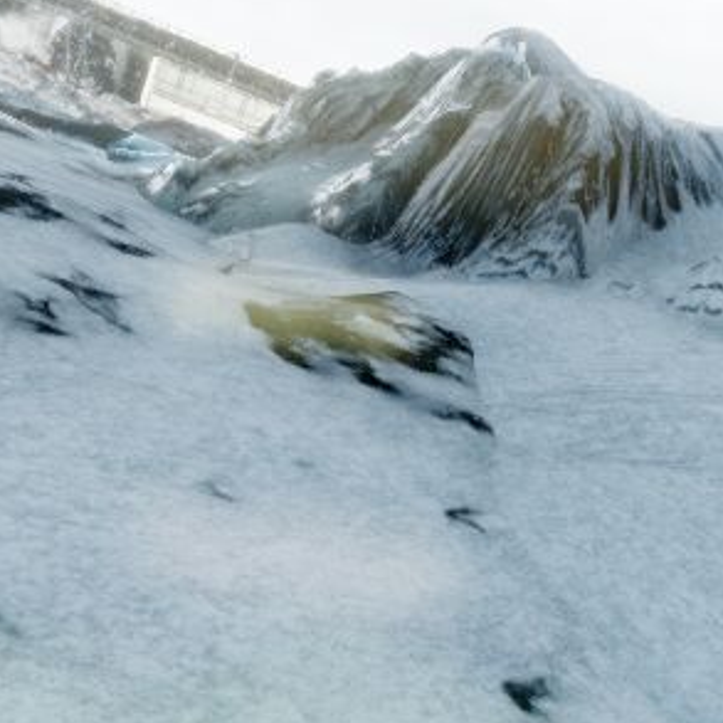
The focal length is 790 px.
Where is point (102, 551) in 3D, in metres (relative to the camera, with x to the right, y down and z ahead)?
(-0.76, 0.56, 2.22)

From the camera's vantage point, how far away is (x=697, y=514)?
3.87 meters

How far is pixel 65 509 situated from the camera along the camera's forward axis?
2351 millimetres

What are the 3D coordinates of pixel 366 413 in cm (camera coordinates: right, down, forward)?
(1, 29, 435)

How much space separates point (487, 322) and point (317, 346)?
221cm

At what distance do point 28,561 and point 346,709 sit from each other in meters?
0.93

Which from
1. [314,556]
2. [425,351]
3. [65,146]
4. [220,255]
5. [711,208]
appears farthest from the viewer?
[65,146]

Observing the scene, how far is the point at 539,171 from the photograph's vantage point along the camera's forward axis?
352 inches

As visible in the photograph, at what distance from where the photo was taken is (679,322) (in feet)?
24.1

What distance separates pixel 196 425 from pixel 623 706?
1965 mm

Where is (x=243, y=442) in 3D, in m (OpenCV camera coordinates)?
(-0.53, 0.36, 3.41)

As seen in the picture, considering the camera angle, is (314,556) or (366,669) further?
(314,556)

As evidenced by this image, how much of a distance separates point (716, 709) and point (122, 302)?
3432 mm

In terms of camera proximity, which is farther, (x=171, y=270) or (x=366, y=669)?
(x=171, y=270)

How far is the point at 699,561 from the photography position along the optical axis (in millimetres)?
3427

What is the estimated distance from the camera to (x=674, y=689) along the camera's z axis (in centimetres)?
258

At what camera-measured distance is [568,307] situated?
734 centimetres

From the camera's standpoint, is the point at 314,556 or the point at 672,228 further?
the point at 672,228

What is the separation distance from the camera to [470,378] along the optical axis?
5.51 metres

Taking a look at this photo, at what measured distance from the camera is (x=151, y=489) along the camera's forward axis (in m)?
2.72

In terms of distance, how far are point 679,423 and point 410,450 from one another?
1891 mm

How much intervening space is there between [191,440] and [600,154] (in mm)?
6888

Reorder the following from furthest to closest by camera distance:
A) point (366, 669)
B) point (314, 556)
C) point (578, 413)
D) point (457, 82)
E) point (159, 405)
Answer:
point (457, 82)
point (578, 413)
point (159, 405)
point (314, 556)
point (366, 669)
